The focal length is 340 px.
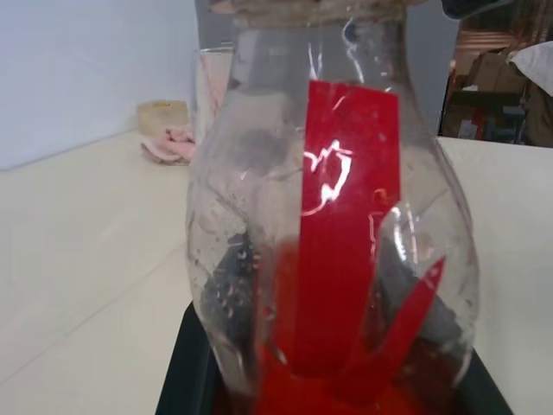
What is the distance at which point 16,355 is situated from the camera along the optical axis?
0.766 ft

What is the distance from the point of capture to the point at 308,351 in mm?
64

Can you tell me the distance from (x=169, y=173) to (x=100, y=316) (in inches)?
10.60

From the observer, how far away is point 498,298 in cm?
26.5

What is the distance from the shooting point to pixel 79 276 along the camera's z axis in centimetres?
30.3

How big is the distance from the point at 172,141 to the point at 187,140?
2.3 centimetres

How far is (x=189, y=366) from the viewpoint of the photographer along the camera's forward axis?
6.2 cm

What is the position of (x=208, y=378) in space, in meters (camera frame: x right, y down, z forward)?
(-0.012, 0.031, 0.061)

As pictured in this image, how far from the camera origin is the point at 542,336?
0.765 ft

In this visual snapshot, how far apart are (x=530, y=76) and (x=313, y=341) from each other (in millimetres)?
1388

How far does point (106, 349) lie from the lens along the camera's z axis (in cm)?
23.6

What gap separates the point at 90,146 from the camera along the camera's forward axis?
612 millimetres

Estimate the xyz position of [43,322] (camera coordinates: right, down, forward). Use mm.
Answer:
(-177, 86, 258)

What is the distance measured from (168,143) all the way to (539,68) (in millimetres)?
1190

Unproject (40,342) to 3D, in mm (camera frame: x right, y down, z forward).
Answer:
(-169, 95, 242)

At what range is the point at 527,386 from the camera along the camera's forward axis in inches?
8.04
